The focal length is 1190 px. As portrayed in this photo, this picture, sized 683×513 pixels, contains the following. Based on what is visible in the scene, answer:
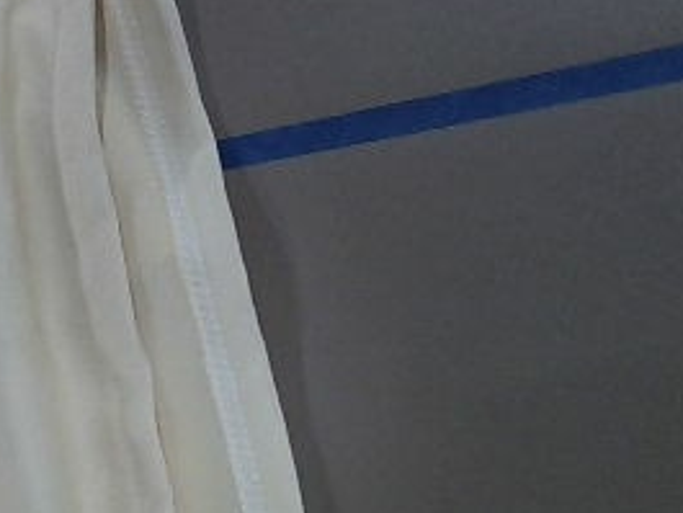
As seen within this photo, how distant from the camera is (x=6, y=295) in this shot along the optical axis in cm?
37.4

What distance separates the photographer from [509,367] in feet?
1.119

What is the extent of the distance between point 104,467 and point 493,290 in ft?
0.426

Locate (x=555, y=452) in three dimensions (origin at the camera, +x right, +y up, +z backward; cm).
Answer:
(5.8, -5.4, -33.6)

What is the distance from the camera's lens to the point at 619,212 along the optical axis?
33.9 centimetres

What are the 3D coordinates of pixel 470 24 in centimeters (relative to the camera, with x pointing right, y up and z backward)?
(3.7, 6.7, -35.2)

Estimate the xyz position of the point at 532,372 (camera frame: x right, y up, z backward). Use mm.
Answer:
(53, -32, -340)

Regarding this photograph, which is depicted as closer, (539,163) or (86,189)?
(539,163)

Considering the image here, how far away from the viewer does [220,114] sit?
1.201 feet

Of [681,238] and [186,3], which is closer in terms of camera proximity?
[681,238]

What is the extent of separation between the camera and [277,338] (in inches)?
14.01

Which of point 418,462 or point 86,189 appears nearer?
point 418,462

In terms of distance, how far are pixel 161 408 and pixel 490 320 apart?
102 mm

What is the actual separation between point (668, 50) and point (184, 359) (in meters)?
0.164

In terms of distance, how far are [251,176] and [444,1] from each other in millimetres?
76

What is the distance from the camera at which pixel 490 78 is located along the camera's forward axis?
35.0 centimetres

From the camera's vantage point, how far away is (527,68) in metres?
0.348

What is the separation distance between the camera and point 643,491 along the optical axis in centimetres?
33.1

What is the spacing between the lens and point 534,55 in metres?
0.348

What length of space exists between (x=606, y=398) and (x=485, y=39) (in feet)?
0.351

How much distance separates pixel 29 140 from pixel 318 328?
0.114 m
